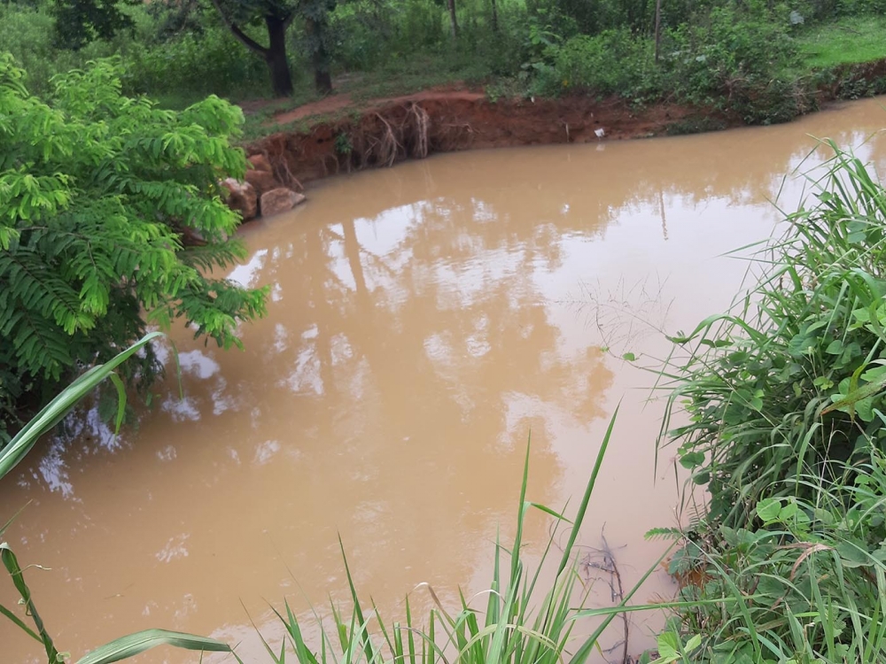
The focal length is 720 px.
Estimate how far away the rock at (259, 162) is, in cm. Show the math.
Edge pixels: (247, 160), (270, 163)
Actual size ≈ 30.2 cm
Apparent size = √((270 - 247)² + (163 - 160)²) = 23 px
Depth = focal length × actual size / apparent size = 720 × 30.2 / 23 = 945.4 cm
